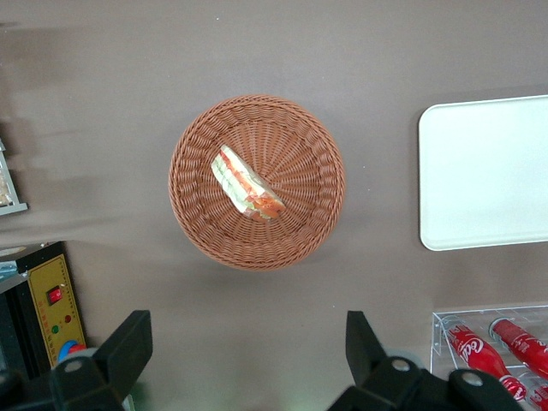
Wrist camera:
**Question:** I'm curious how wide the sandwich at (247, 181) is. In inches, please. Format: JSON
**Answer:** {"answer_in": 2.1}

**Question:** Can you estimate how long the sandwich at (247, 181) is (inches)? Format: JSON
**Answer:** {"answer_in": 5.6}

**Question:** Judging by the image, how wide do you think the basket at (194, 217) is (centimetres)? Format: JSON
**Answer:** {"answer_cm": 29.2}

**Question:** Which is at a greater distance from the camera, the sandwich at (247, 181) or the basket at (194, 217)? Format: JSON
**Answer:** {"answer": "basket"}

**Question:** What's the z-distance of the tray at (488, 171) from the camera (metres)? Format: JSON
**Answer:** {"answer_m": 0.600}

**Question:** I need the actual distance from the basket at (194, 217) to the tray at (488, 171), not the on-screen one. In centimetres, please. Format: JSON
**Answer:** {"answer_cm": 53.6}

